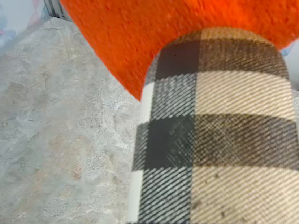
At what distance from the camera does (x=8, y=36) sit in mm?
710

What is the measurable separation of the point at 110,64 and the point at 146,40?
24 millimetres

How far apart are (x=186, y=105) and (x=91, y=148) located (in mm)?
411

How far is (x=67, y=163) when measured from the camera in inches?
17.92

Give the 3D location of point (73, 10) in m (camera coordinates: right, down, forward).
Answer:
(-0.029, -0.040, 0.121)

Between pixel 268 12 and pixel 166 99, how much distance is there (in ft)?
0.16

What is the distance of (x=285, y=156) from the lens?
67mm

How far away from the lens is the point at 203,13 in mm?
92

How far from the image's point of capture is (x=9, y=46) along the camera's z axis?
675mm

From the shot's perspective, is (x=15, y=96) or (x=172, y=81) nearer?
(x=172, y=81)

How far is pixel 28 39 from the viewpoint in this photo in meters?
0.69

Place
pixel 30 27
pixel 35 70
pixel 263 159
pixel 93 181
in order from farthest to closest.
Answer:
1. pixel 30 27
2. pixel 35 70
3. pixel 93 181
4. pixel 263 159

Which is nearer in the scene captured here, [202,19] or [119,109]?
[202,19]

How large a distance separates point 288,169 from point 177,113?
0.04 meters

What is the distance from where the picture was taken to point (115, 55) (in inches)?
4.76

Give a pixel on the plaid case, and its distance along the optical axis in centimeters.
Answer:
(219,183), 6.7 centimeters

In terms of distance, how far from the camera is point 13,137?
19.50 inches

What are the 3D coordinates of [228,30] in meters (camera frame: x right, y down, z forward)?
(0.030, -0.029, 0.091)
